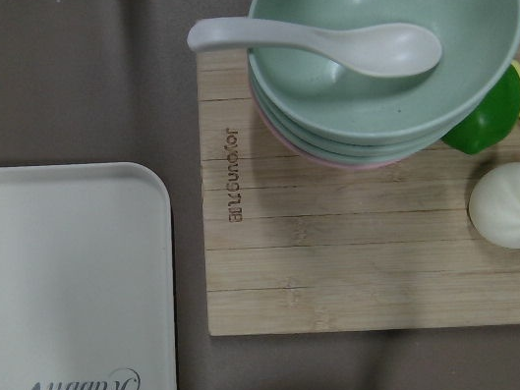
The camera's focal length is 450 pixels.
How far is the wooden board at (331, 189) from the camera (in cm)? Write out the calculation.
Actual span ~ 19.9 cm
Endpoints: (203, 193), (473, 185)
Apparent span = sqrt((473 - 203)**2 + (193 - 185)**2) = 270 px
Distance = focal length * actual span / apparent span = 450 * 19.9 / 270 = 33.2 cm
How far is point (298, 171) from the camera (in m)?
0.34
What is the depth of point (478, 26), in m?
0.24
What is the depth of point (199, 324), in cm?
35.3
